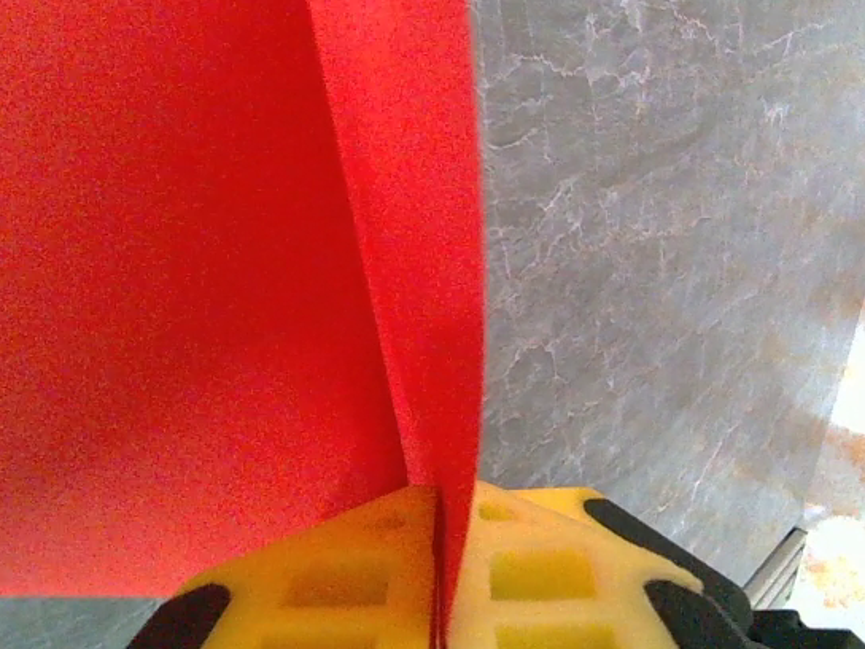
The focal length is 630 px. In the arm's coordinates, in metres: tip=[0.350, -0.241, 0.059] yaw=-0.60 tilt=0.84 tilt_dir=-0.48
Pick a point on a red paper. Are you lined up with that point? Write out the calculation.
Red paper: at (180, 217)
Where the gripper would land if it went straight down: (304, 421)
Error right in the picture ≈ -0.014 m
Error up in the picture ≈ 0.042 m
Picture right, in the arm's axes = (cos(yaw), sin(yaw)) = (cos(-0.60), sin(-0.60)) = (0.825, -0.565)
Picture up, in the arm's axes = (-sin(yaw), cos(yaw)) = (0.565, 0.825)
Move = error right × picture right + error up × picture up = -0.014 × (0.825, -0.565) + 0.042 × (0.565, 0.825) = (0.012, 0.043) m
New position = tip + move = (0.350, -0.241) + (0.012, 0.043) = (0.362, -0.198) m
Distance to move = √(0.012² + 0.043²) = 0.045 m
Lined up (within 0.02 m)? 0.045 ≥ 0.02, so no
